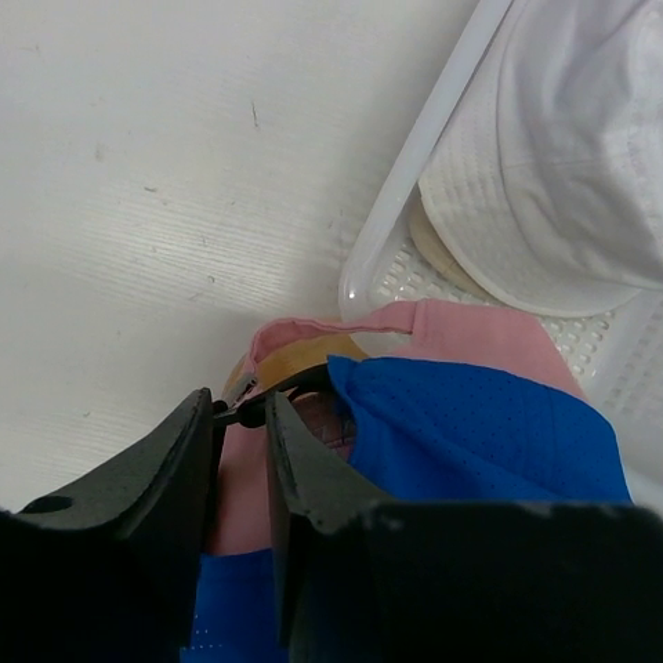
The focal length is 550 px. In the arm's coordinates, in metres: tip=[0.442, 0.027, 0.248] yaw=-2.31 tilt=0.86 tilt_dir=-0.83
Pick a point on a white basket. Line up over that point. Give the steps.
White basket: at (636, 358)
Going straight down, the gripper lands at: (221, 351)
Error right in the picture ≈ 0.294 m
Error up in the picture ≈ -0.002 m
Picture right, in the arm's axes = (cos(yaw), sin(yaw)) = (cos(-2.31), sin(-2.31)) = (-0.674, -0.739)
Picture up, in the arm's axes = (-sin(yaw), cos(yaw)) = (0.739, -0.674)
Move = error right × picture right + error up × picture up = 0.294 × (-0.674, -0.739) + (-0.002) × (0.739, -0.674) = (-0.200, -0.216) m
New position = tip + move = (0.442, 0.027) + (-0.200, -0.216) = (0.242, -0.189) m
Length of the move = √((-0.200)² + (-0.216)²) = 0.294 m
Lined up already (within 0.02 m)? 0.294 ≥ 0.02, so no
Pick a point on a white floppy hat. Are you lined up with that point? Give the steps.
White floppy hat: at (561, 185)
Going straight down, the gripper lands at: (221, 351)
Error right in the picture ≈ 0.168 m
Error up in the picture ≈ 0.092 m
Picture right, in the arm's axes = (cos(yaw), sin(yaw)) = (cos(-2.31), sin(-2.31)) = (-0.674, -0.739)
Picture up, in the arm's axes = (-sin(yaw), cos(yaw)) = (0.739, -0.674)
Move = error right × picture right + error up × picture up = 0.168 × (-0.674, -0.739) + 0.092 × (0.739, -0.674) = (-0.045, -0.186) m
New position = tip + move = (0.442, 0.027) + (-0.045, -0.186) = (0.397, -0.159) m
Length of the move = √((-0.045)² + (-0.186)²) = 0.191 m
Lined up (within 0.02 m)? 0.191 ≥ 0.02, so no
